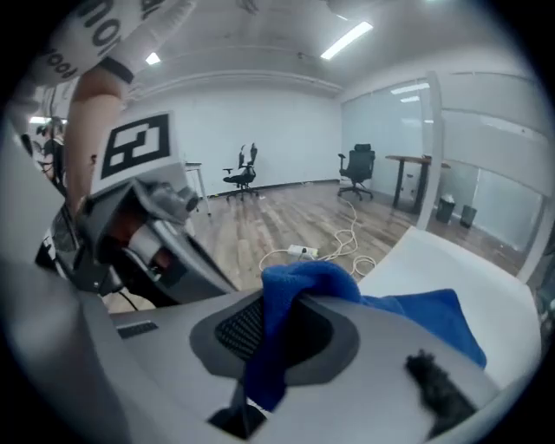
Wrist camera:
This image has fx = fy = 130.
The distance from the camera to the spot at (317, 137) is 10 ft.
The spot at (315, 135) appears at a camera distance of 10 ft.
As far as I can tell, the spot at (244, 189) is 9 ft from the camera.
From the spot at (317, 137) to the spot at (244, 189) it is 8 ft.
Measured from the camera, the farther of the spot at (274, 189) and the spot at (222, 205) is the spot at (274, 189).
Measured point to point, the spot at (222, 205) and the spot at (315, 135) are 10 ft apart.
